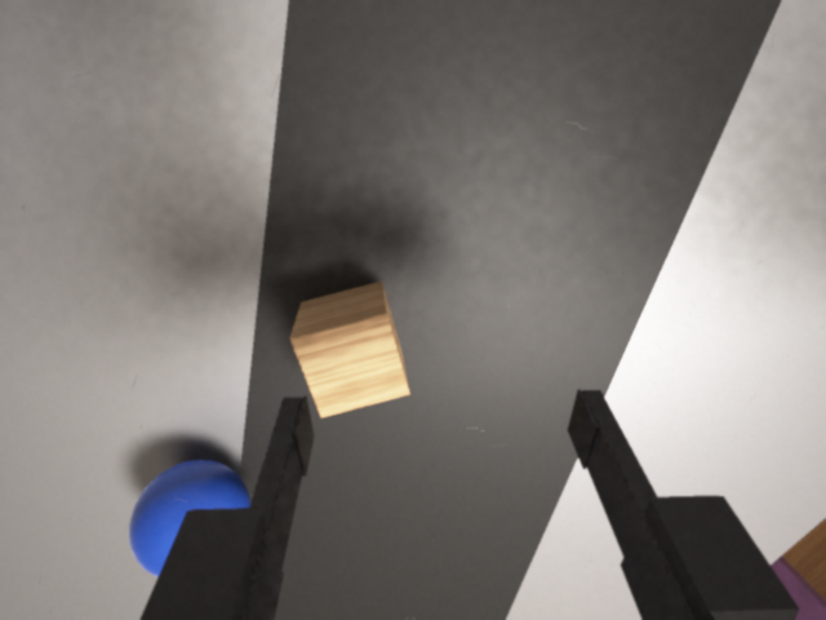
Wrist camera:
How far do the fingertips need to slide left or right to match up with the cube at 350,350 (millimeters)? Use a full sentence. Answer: For the fingers to line up with the cube at 350,350, the hand should shift 34 mm to the left.
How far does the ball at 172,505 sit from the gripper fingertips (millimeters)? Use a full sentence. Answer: From the end effector fingertips to the ball at 172,505 it is 153 mm.
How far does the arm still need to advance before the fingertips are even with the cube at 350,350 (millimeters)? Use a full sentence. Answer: Only counting the approach direction, the cube at 350,350 is forward of the fingertip plane by 52 mm.
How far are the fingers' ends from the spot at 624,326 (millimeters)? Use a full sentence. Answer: Distance from the claw tips to the spot at 624,326 is estimated at 158 mm.
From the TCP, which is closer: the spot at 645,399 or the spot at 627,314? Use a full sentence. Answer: Measured against the spot at 645,399 and the spot at 627,314, the gripper tips sit closer to the spot at 627,314.
